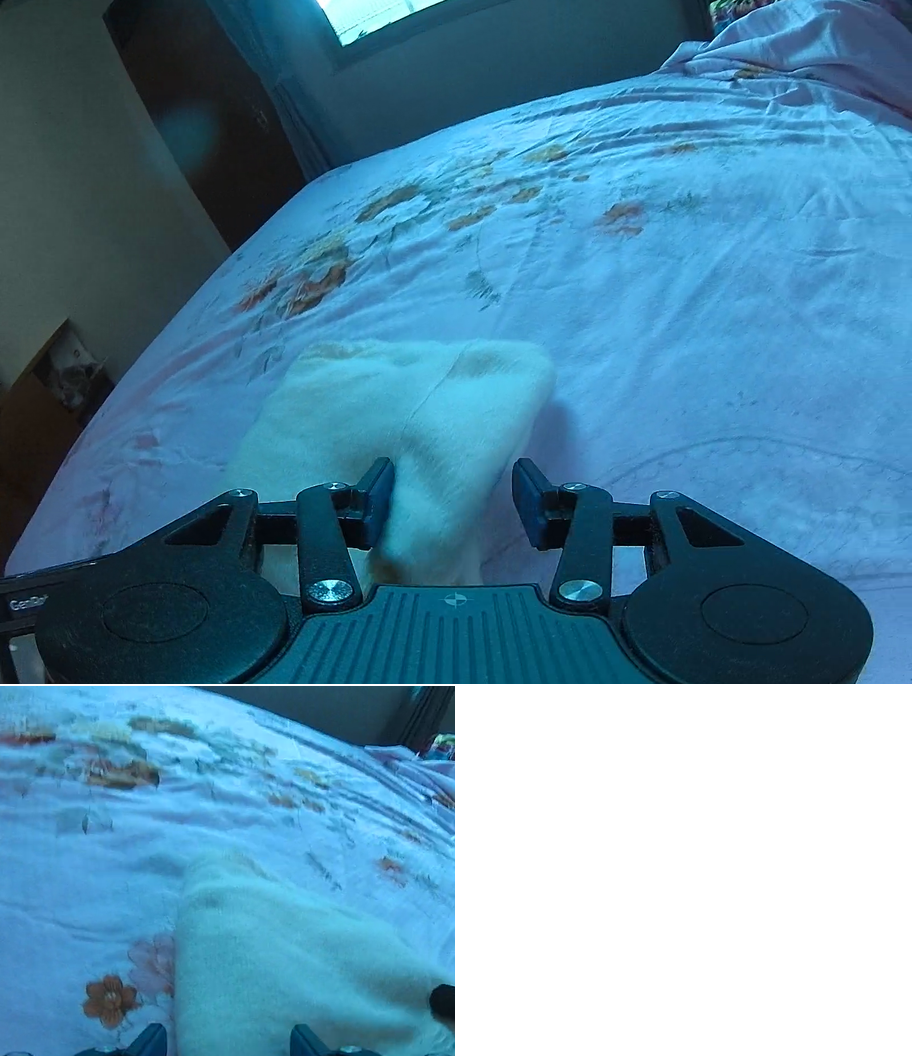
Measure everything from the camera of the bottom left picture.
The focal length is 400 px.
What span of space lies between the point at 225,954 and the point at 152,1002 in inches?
1.90

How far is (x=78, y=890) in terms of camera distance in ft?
0.871

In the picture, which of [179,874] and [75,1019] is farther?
[179,874]

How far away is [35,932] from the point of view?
22.1cm

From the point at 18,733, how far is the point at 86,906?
13.82 inches

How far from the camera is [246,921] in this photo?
225 millimetres

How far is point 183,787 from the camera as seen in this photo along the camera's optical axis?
455 millimetres

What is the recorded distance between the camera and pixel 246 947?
210 mm

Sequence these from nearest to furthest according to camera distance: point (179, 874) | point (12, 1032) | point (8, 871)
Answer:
point (12, 1032) < point (8, 871) < point (179, 874)

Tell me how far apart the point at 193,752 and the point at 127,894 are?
0.355m

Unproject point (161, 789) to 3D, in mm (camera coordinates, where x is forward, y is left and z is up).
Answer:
(437, 73, 91)

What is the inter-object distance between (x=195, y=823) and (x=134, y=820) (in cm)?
6.2

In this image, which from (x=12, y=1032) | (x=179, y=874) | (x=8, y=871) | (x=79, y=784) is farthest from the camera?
(x=79, y=784)

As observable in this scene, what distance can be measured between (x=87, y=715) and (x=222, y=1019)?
589 mm

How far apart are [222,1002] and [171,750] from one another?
44.4 cm

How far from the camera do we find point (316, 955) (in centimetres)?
20.8

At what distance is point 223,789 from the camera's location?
0.477m

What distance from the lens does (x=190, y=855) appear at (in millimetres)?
346

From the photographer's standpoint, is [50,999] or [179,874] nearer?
[50,999]

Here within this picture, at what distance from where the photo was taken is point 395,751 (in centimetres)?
114.2

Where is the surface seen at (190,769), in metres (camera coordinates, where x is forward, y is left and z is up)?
(0.507, 0.048, 0.132)

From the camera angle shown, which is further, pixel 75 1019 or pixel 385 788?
pixel 385 788

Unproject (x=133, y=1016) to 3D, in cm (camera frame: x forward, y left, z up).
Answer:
(19.5, 5.0, -7.5)
